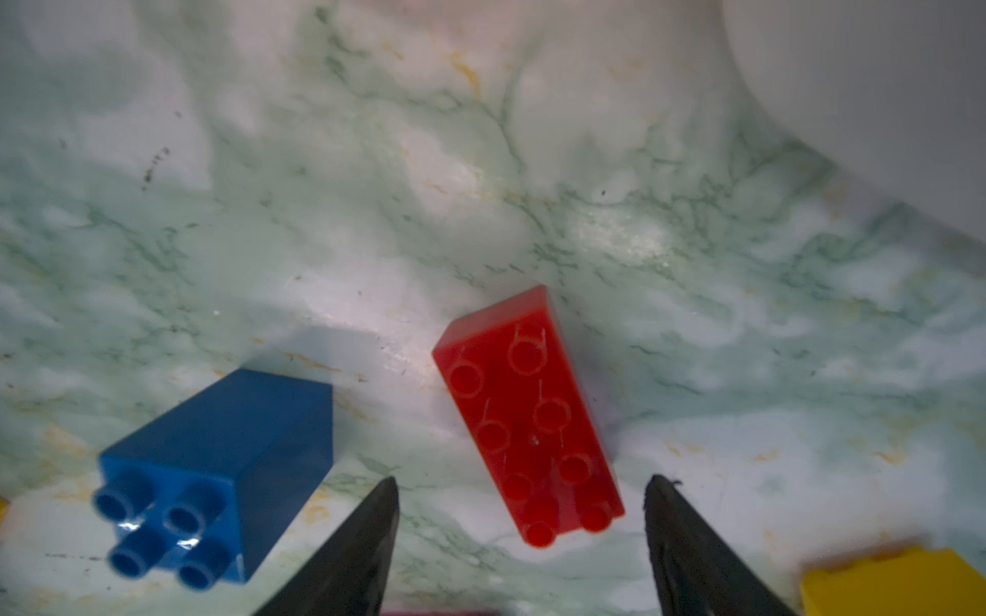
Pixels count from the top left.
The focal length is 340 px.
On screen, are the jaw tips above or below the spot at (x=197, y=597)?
above
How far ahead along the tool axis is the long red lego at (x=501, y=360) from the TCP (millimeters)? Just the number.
10
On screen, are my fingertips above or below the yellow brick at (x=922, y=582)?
above
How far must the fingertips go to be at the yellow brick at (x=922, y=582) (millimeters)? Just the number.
133
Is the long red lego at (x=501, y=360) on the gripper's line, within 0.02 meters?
no
